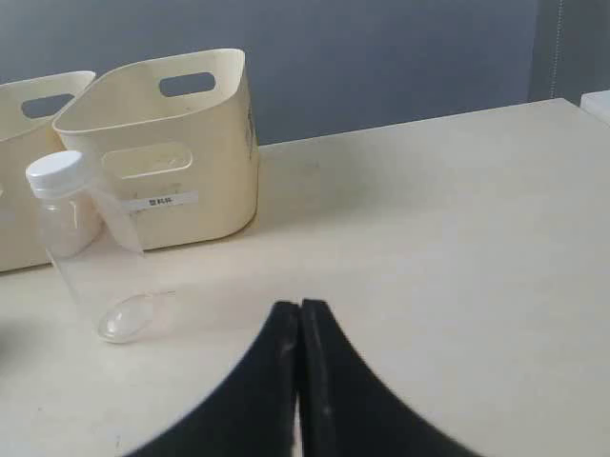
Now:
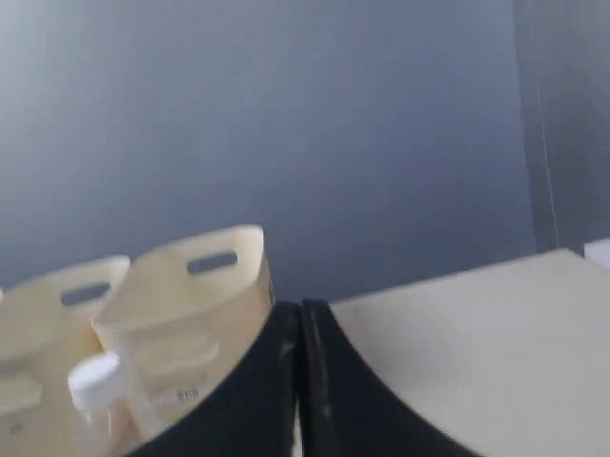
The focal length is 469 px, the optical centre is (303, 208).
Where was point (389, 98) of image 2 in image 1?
out of view
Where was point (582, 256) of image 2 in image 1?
[579, 106]
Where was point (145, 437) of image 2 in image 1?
[117, 241]
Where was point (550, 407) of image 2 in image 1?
[522, 238]
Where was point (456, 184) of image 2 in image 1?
[460, 22]
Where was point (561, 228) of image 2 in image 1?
[559, 82]
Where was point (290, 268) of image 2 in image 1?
[271, 103]
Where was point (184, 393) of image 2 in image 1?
[156, 201]
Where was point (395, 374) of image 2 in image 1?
[371, 203]
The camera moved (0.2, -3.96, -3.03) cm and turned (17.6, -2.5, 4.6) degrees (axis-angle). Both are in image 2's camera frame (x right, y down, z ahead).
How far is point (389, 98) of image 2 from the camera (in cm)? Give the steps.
Match in image 1: out of view, so can't triangulate
Depth by eye: about 91.3 cm
